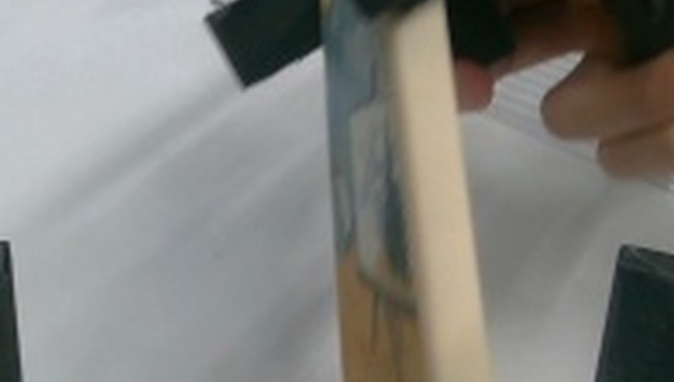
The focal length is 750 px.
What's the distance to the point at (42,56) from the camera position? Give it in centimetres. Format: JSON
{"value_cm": 36}
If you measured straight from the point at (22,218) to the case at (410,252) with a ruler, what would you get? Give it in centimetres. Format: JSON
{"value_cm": 20}
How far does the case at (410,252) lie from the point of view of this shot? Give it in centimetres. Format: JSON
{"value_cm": 14}
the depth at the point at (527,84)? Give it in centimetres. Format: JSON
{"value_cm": 38}
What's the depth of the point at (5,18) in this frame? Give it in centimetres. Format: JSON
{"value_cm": 37}
